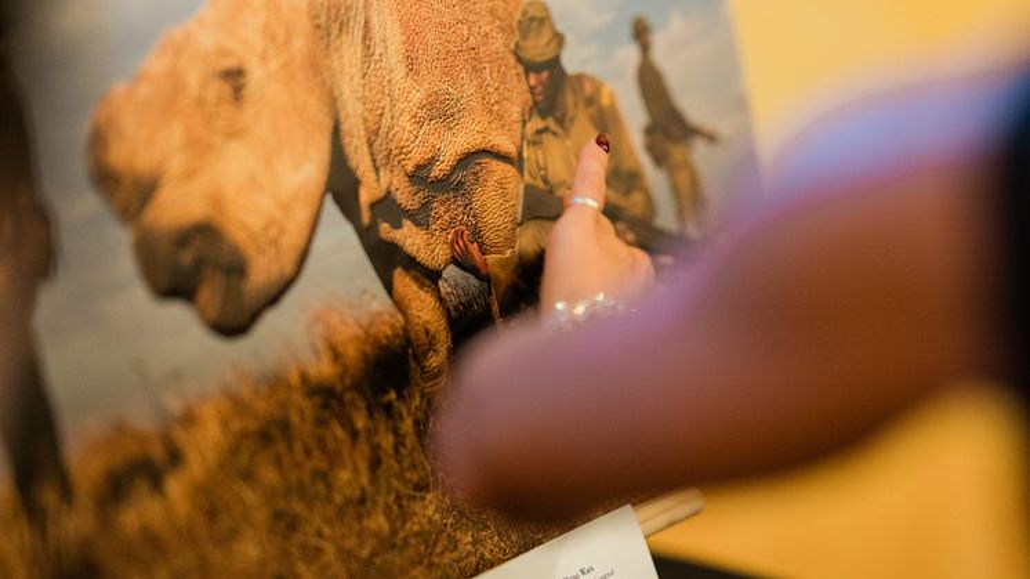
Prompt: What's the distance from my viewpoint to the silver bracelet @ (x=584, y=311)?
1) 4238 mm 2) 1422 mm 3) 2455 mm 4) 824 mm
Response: 4

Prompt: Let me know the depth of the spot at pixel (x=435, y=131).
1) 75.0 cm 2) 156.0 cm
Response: 1

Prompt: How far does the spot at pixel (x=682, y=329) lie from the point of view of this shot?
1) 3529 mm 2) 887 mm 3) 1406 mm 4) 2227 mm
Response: 2

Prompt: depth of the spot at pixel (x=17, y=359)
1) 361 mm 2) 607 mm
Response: 2

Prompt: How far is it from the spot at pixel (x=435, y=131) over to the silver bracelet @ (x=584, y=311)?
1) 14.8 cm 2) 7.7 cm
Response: 1

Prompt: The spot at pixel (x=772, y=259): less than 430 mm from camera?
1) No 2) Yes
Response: 1

